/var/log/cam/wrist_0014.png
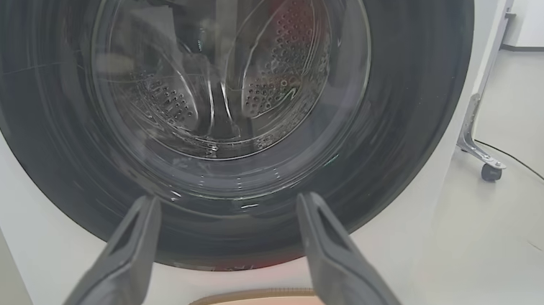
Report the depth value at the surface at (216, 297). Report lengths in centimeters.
48.8 cm
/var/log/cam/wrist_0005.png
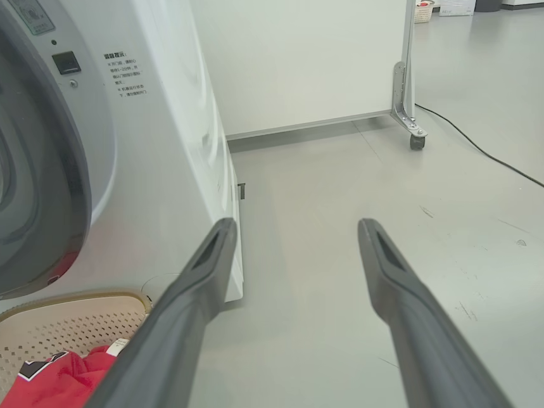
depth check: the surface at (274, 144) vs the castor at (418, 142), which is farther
The surface at (274, 144)
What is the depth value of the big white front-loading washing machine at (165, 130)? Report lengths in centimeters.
35.7 cm
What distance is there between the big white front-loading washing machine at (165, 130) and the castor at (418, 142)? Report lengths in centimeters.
77.9 cm
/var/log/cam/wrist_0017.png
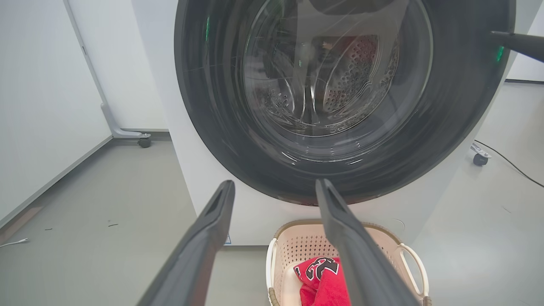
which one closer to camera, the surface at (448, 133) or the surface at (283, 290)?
The surface at (448, 133)
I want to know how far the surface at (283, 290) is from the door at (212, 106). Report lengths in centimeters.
40.7 cm
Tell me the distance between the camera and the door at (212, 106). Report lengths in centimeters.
33.4 cm
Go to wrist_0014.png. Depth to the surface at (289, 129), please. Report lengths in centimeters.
45.5 cm
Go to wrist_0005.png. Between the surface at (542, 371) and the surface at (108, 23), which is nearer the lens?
The surface at (108, 23)
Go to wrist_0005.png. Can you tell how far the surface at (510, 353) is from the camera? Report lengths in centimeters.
41.7 cm
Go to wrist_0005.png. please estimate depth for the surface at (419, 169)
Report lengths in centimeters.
84.6 cm
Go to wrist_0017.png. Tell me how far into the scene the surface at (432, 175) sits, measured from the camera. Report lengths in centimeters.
39.8 cm
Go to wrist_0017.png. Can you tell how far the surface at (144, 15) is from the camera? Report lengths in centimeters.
28.3 cm
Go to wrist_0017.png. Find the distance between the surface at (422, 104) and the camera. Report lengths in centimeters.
33.7 cm
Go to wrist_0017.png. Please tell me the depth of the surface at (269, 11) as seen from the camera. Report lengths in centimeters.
29.1 cm
